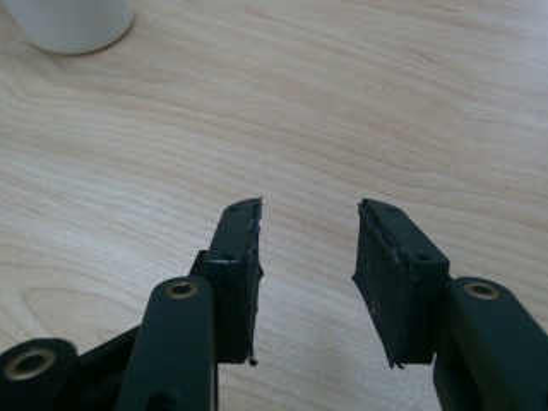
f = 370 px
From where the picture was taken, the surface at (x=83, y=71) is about 23 centimetres away.
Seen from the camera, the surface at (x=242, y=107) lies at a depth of 21 centimetres.
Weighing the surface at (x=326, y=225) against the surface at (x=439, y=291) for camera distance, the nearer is the surface at (x=439, y=291).
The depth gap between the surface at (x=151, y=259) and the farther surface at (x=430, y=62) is 7 centimetres.
